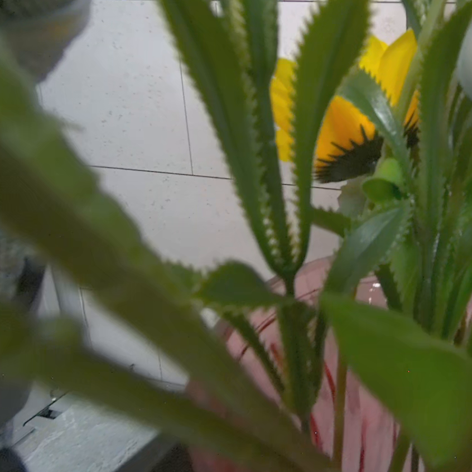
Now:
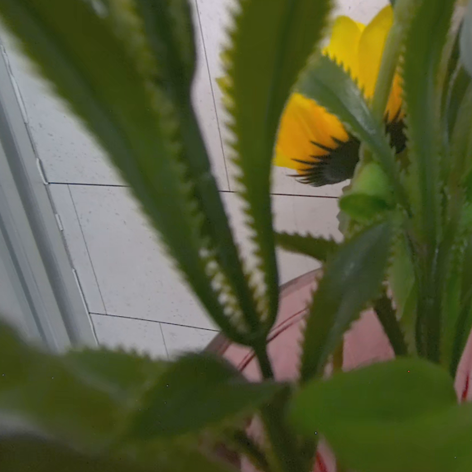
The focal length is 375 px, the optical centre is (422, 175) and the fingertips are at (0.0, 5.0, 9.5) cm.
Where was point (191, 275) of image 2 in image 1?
[249, 212]
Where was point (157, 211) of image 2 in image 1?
[235, 161]
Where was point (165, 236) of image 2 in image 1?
[237, 180]
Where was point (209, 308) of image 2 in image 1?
[258, 238]
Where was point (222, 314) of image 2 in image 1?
[266, 245]
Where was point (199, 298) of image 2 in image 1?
[252, 231]
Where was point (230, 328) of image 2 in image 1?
[270, 258]
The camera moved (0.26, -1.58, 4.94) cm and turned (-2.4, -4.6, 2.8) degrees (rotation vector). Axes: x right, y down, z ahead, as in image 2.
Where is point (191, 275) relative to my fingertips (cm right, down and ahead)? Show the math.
Match in image 1: (249, 212)
Lens distortion: small
With the camera's turn undone = (249, 212) rotated by (2.4, 4.6, -2.8) degrees = (286, 203)
Disparity in x = 286 - 191 = 95 px
Pixels from centre = 286 - 422 = -136 px
Depth = (focal length × move right - pixels from centre × move ahead) / disparity = (375 × 0.26 - (-136) × 4.94) / 95 = (97.5 - (-671.84)) / 95 = 769.34 / 95 = 8.1 cm
Right of the camera ≈ -5.0 cm
Down from the camera ≈ 2.0 cm
Offset = (right, down, depth) - fingertips = (-5.0, 2.0, 8.1) - (0.0, 5.0, 9.5) = (-5.0, -3.0, -1.4) cm
Would closing now pinch that exact spot? no
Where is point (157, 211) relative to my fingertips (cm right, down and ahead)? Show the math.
Match in image 1: (235, 161)
Lens distortion: small
With the camera's turn undone = (235, 161) rotated by (2.4, 4.6, -2.8) degrees = (270, 154)
Disparity in x = 270 - 157 = 113 px
Pixels from centre = 270 - 422 = -152 px
Depth = (focal length × move right - pixels from centre × move ahead) / disparity = (375 × 0.26 - (-152) × 4.94) / 113 = (97.5 - (-750.88)) / 113 = 848.38 / 113 = 7.5 cm
Right of the camera = (x - centre x) × depth / focal length = (157 - 422) × 7.5 / 375 = -5.3 cm
Down from the camera = (y - centre y) × depth / focal length = (211 - 175) × 7.5 / 375 = 0.7 cm
Offset = (right, down, depth) - fingertips = (-5.3, 0.7, 7.5) - (0.0, 5.0, 9.5) = (-5.3, -4.3, -2.0) cm
Would closing now pinch that exact spot? no
